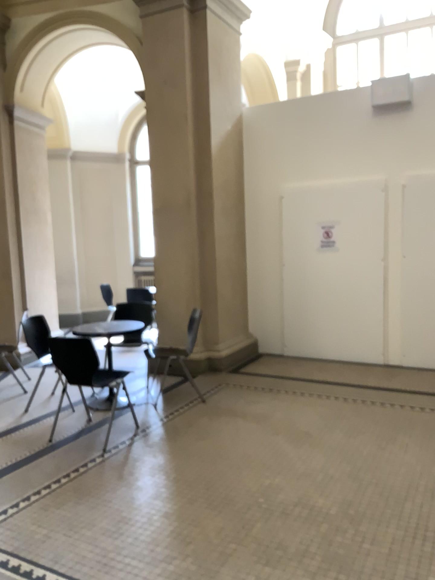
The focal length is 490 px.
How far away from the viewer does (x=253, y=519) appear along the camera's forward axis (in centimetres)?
258

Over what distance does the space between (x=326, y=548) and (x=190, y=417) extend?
6.40ft

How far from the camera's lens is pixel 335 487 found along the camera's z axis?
2877 mm

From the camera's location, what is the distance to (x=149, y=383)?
4520 mm

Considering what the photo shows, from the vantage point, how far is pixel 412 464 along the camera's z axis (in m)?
3.15

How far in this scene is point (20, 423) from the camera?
4.11 meters

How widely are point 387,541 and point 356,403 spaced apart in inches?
79.2

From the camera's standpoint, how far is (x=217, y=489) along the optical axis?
2.90 meters

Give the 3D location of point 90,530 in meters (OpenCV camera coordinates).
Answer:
(-0.66, 1.24, 2.52)

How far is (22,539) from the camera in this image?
2445 millimetres

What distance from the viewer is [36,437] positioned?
12.5 ft

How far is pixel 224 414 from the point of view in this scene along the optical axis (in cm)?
415

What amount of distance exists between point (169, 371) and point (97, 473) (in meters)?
1.88

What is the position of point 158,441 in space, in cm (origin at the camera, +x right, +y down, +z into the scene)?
(-44, 114, 363)

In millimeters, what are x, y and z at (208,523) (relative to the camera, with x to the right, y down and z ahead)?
(-52, 1225, 2553)
